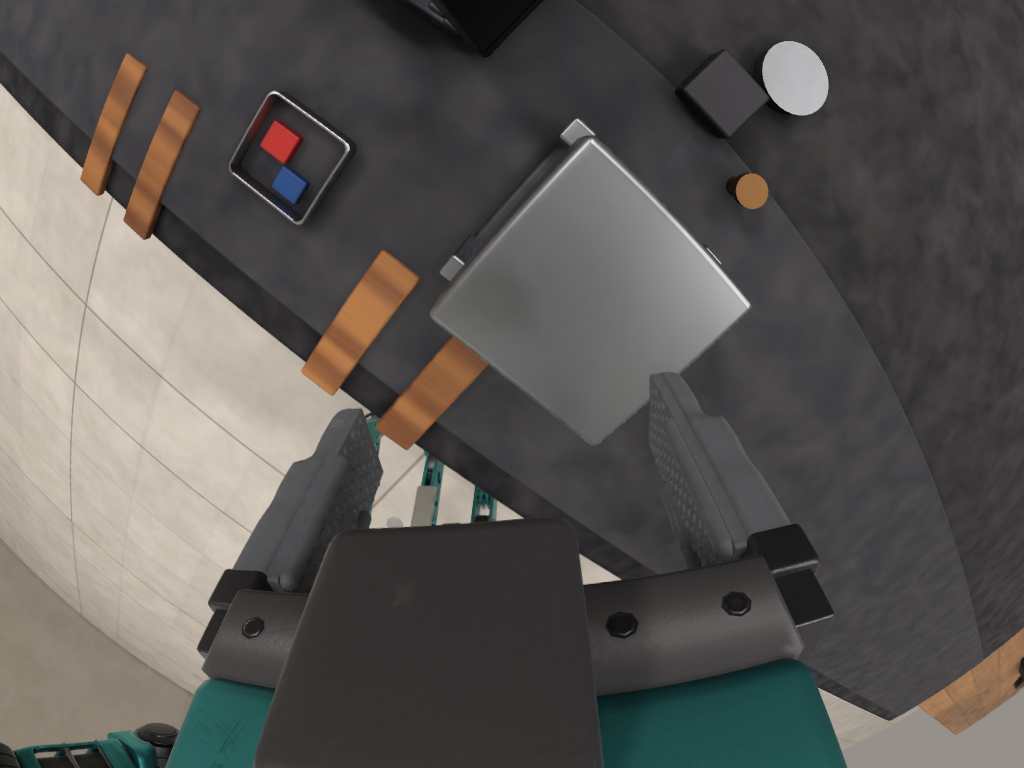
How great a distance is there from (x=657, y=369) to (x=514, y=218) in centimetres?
9.7

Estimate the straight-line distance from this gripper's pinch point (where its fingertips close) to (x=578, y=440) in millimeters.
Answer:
289

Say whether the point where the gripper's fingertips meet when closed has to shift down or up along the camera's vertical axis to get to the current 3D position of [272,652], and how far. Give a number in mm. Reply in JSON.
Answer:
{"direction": "down", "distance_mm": 29}

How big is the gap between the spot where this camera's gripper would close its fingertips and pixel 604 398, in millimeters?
85

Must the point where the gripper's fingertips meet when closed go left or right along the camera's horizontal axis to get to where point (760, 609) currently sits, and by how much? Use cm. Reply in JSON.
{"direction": "right", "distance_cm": 3.8}

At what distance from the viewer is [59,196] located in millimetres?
1159

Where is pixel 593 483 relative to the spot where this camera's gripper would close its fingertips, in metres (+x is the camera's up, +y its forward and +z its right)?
(-0.085, 0.303, 0.083)

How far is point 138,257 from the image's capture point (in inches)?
50.54

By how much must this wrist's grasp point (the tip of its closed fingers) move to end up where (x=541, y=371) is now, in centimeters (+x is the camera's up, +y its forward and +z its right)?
(2.0, 6.6, 1.5)

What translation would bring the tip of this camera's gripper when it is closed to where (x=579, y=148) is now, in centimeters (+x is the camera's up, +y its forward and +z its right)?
(10.9, 1.7, 2.9)

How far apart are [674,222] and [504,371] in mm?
104

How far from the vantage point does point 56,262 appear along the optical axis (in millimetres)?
1296

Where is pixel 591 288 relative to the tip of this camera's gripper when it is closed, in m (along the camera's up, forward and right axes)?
(0.056, 0.045, 0.036)

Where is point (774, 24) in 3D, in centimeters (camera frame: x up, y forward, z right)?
(27.9, 25.3, 20.4)

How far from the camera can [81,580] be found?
2.656 meters

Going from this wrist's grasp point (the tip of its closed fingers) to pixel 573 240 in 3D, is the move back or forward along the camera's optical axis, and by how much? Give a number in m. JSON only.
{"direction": "forward", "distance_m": 0.035}

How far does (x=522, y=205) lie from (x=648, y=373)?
0.320 ft

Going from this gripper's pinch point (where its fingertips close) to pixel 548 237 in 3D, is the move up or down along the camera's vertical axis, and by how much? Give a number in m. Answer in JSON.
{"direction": "up", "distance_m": 0.076}

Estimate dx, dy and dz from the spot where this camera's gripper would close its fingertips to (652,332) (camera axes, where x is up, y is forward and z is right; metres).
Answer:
(0.038, 0.052, 0.066)

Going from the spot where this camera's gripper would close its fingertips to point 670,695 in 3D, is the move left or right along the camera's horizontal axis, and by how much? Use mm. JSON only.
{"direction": "right", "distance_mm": 22}
